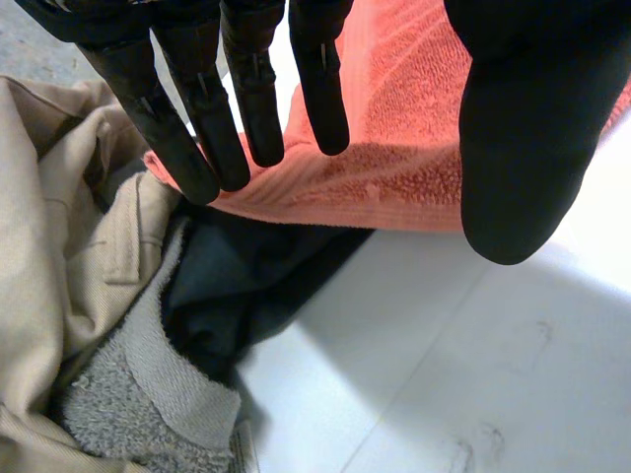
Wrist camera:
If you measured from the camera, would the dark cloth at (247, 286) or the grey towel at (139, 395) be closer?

The grey towel, it seems.

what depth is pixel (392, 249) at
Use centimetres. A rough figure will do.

Estimated at 17 centimetres.

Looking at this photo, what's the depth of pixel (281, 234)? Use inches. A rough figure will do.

Approximately 7 inches.

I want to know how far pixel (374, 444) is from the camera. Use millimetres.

The depth is 130 millimetres.

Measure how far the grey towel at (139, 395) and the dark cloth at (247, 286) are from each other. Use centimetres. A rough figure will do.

The distance is about 6 centimetres.

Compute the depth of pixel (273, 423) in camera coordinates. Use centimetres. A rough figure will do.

Somewhere near 16 centimetres.

